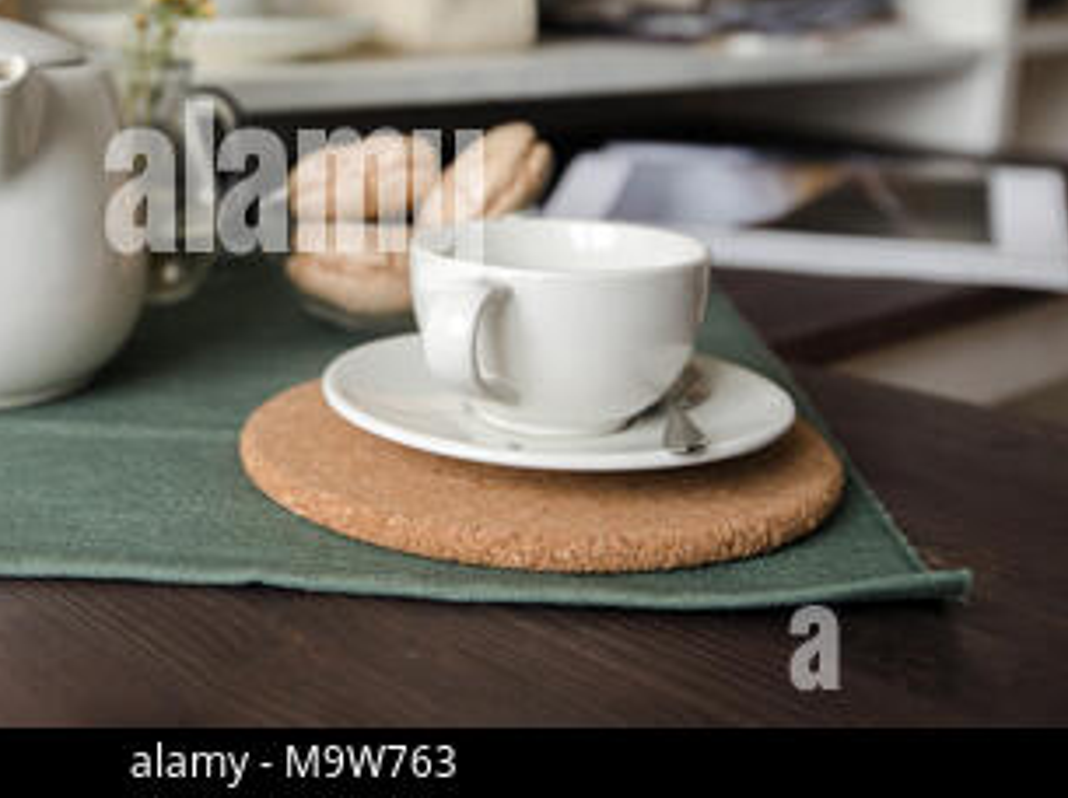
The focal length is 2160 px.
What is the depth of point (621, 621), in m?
0.636
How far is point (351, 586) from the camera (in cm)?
64.7
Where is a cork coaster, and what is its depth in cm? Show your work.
Pixel: (534, 502)
Edges: (246, 467), (821, 516)
Apparent size = √((821 − 246)² + (516 − 467)²) = 577 px
True size ≈ 18.2 cm
Depth = focal length × true size ÷ apparent size = 2160 × 18.2 ÷ 577 = 68.1 cm
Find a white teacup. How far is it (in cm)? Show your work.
Pixel: (558, 316)
Edges: (414, 313), (698, 320)
Apparent size = √((698 − 414)² + (320 − 313)²) = 284 px
True size ≈ 9.1 cm
Depth = focal length × true size ÷ apparent size = 2160 × 9.1 ÷ 284 = 69.2 cm
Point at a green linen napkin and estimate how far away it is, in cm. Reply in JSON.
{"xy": [173, 491], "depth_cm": 71.5}
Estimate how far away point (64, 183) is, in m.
0.769
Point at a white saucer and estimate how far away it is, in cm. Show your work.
Pixel: (463, 435)
Edges: (327, 400), (782, 432)
Apparent size = √((782 − 327)² + (432 − 400)²) = 456 px
True size ≈ 15.5 cm
Depth = focal length × true size ÷ apparent size = 2160 × 15.5 ÷ 456 = 73.4 cm
